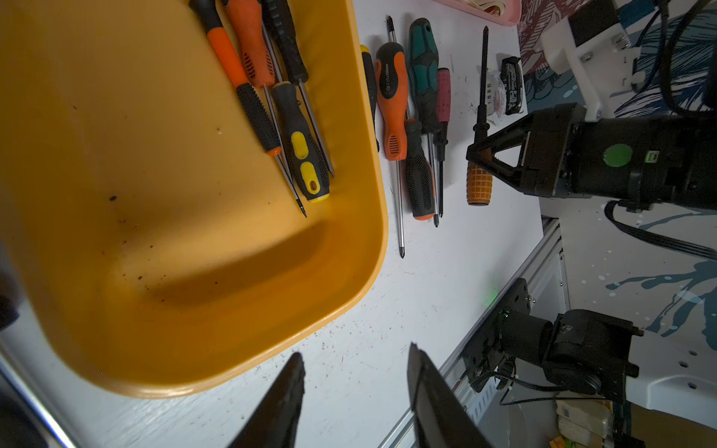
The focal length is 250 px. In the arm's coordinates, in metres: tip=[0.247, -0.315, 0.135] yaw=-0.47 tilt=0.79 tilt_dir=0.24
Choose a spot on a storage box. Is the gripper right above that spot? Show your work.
Storage box: at (379, 232)
Where the gripper would land: (277, 304)
Gap right in the picture ≈ 0.060 m
Gap up in the picture ≈ 0.043 m
Picture right, in the arm's axes = (cos(yaw), sin(yaw)) = (cos(-0.47), sin(-0.47)) = (0.892, -0.453)
Picture up, in the arm's axes = (-sin(yaw), cos(yaw)) = (0.453, 0.892)
Move = gap right × picture right + gap up × picture up = 0.060 × (0.892, -0.453) + 0.043 × (0.453, 0.892) = (0.073, 0.011) m
Goal = tip + move = (0.247, -0.315) + (0.073, 0.011) = (0.320, -0.304) m
Distance to move = √(0.073² + 0.011²) = 0.074 m
Lined up (within 0.02 m)? 0.074 ≥ 0.02, so no
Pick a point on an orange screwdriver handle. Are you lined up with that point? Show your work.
Orange screwdriver handle: at (390, 90)
Where the gripper would land: (277, 304)
Gap right in the picture ≈ 0.108 m
Gap up in the picture ≈ 0.163 m
Picture right, in the arm's axes = (cos(yaw), sin(yaw)) = (cos(-0.47), sin(-0.47)) = (0.892, -0.453)
Picture up, in the arm's axes = (-sin(yaw), cos(yaw)) = (0.453, 0.892)
Move = gap right × picture right + gap up × picture up = 0.108 × (0.892, -0.453) + 0.163 × (0.453, 0.892) = (0.170, 0.096) m
Goal = tip + move = (0.247, -0.315) + (0.170, 0.096) = (0.417, -0.219) m
Distance to move = √(0.170² + 0.096²) = 0.195 m
Lined up (within 0.02 m)? 0.195 ≥ 0.02, so no
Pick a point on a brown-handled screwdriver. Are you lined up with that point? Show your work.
Brown-handled screwdriver: at (478, 186)
Where the gripper would land: (277, 304)
Gap right in the picture ≈ 0.208 m
Gap up in the picture ≈ 0.085 m
Picture right, in the arm's axes = (cos(yaw), sin(yaw)) = (cos(-0.47), sin(-0.47)) = (0.892, -0.453)
Picture up, in the arm's axes = (-sin(yaw), cos(yaw)) = (0.453, 0.892)
Move = gap right × picture right + gap up × picture up = 0.208 × (0.892, -0.453) + 0.085 × (0.453, 0.892) = (0.224, -0.018) m
Goal = tip + move = (0.247, -0.315) + (0.224, -0.018) = (0.471, -0.333) m
Distance to move = √(0.224² + (-0.018)²) = 0.225 m
Lined up (within 0.02 m)? 0.225 ≥ 0.02, so no
